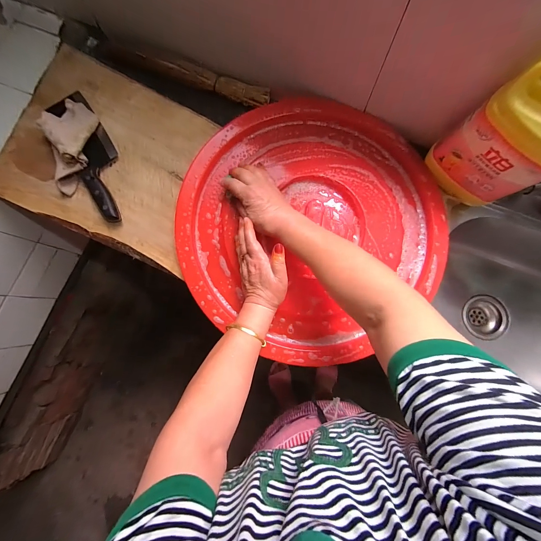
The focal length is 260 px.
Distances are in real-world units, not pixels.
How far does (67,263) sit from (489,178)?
1.058 metres

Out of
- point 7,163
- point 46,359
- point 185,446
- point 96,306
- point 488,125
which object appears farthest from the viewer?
point 96,306

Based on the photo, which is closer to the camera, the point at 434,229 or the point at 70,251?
the point at 434,229

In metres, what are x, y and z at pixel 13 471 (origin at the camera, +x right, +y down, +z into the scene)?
(-0.986, 0.773, 0.996)

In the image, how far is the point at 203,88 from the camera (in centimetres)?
55.4

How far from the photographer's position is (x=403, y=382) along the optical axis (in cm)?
23.9

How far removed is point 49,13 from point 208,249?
70.0 centimetres

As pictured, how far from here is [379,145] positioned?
0.503m

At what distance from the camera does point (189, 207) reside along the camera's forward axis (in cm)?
46.2

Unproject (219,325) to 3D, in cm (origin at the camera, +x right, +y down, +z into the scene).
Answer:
(-8.8, 9.6, 45.2)

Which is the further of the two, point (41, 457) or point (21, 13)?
point (41, 457)

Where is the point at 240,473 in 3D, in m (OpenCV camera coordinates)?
(-0.032, 0.217, 0.278)

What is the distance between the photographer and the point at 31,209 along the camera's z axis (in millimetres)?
513

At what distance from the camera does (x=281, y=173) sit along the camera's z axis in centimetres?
48.7

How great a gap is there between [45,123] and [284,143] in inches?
17.94

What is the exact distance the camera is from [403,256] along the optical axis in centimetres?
49.1

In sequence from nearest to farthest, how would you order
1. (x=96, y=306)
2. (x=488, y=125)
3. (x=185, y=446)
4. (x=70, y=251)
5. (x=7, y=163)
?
1. (x=185, y=446)
2. (x=488, y=125)
3. (x=7, y=163)
4. (x=70, y=251)
5. (x=96, y=306)

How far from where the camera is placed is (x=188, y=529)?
0.691 feet

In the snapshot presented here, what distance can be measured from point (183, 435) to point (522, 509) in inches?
10.56

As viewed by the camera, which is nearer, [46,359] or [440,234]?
[440,234]

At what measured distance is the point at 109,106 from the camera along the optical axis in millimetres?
533

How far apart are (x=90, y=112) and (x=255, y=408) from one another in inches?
45.32

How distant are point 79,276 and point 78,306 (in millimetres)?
127
